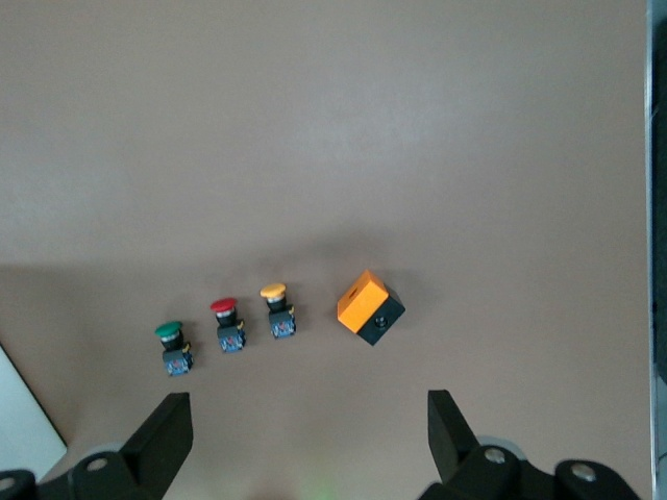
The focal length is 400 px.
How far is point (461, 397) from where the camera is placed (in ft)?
2.17

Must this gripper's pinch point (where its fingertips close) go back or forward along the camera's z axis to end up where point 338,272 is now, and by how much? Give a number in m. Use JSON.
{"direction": "forward", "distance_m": 0.457}

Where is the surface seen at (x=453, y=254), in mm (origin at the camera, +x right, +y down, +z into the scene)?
(180, 5, 616)

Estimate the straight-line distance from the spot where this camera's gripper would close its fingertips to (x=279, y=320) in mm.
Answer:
447

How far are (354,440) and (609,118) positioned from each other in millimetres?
634

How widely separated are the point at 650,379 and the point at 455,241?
16.01 inches

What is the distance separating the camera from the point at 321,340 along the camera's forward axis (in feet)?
2.10

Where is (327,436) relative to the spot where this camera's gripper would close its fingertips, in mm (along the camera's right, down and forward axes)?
(-3, 251, 510)

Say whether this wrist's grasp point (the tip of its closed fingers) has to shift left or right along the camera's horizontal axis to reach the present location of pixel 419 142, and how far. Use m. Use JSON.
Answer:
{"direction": "right", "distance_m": 0.132}

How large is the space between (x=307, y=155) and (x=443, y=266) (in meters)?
0.26

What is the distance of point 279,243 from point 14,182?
0.40 metres

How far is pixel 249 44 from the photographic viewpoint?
0.56 m

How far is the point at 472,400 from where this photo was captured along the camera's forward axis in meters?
0.66

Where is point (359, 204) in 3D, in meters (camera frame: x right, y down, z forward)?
(0.035, -0.070, 0.601)

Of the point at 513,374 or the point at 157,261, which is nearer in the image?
the point at 157,261

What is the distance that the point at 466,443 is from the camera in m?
0.12

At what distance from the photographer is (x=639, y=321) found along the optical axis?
637 millimetres

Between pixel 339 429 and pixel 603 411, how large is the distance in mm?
443

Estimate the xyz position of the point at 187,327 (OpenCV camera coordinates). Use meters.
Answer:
(-0.234, 0.120, 0.634)

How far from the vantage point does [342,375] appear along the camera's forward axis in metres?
0.65

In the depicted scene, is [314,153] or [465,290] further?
[465,290]

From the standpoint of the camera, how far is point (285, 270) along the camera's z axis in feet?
2.03

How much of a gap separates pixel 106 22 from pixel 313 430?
0.69 m

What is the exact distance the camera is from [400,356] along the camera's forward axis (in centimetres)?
64.7

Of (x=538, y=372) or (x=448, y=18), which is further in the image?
(x=538, y=372)
